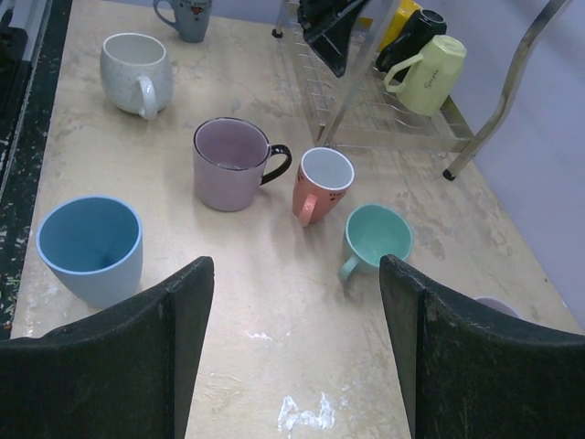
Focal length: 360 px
The distance from the fingertips to the blue cup at [90, 238] is 0.277 m.
In the photo, the black handle at [277, 150] is found to the left of the gripper.
The remaining forward travel before the fingers are even with the black handle at [277, 150] is 0.271 m.
